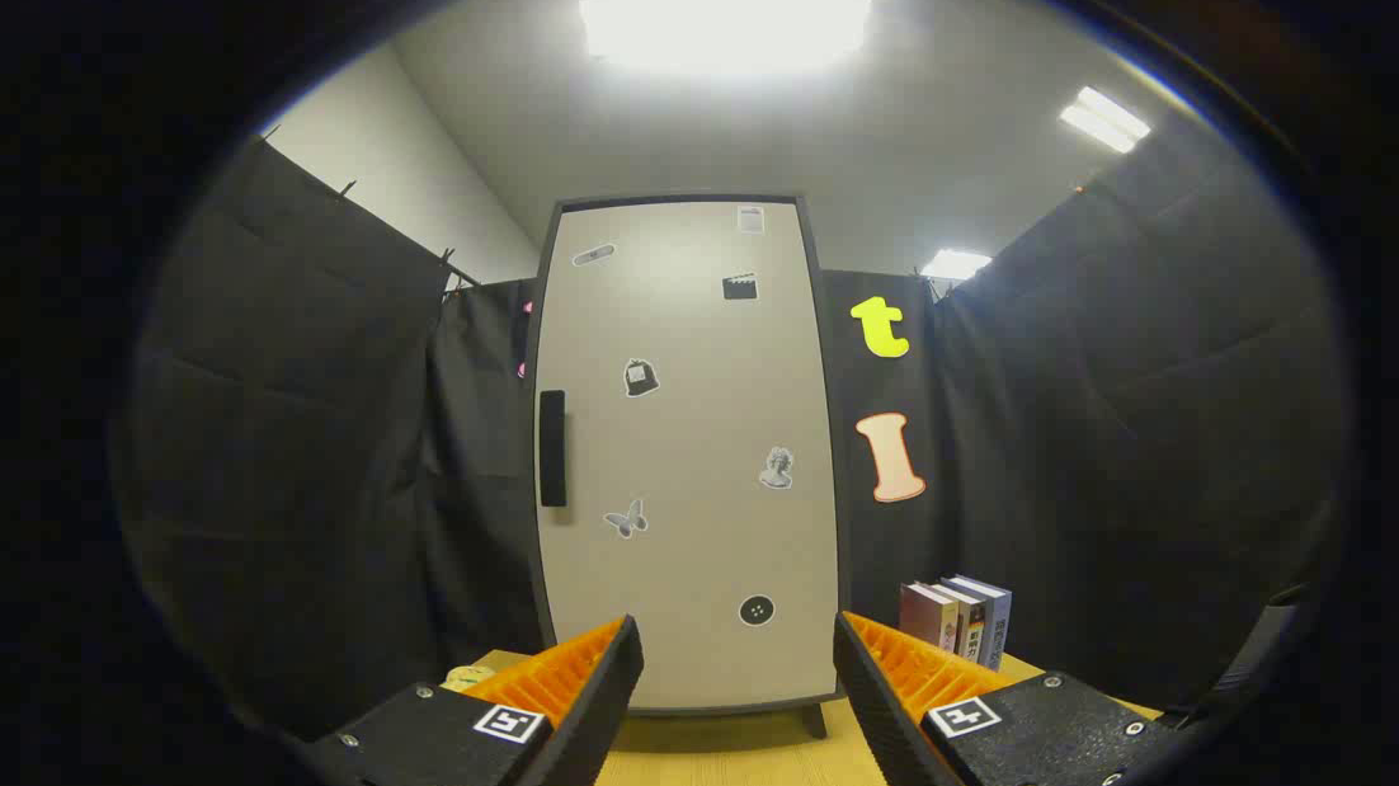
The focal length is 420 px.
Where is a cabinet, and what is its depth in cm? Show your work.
Pixel: (687, 455)
Edge pixels: (535, 461), (832, 449)
Size in the image = √((832 - 535)² + (461 - 449)²) = 297 px
True size ≈ 34.1 cm
Distance from the camera = focal length · true size / size in the image = 420 · 34.1 / 297 = 48.2 cm
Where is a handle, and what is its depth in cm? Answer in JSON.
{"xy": [551, 448], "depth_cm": 43.0}
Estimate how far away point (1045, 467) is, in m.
0.769
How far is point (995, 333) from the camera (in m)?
0.923
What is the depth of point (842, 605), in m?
0.453
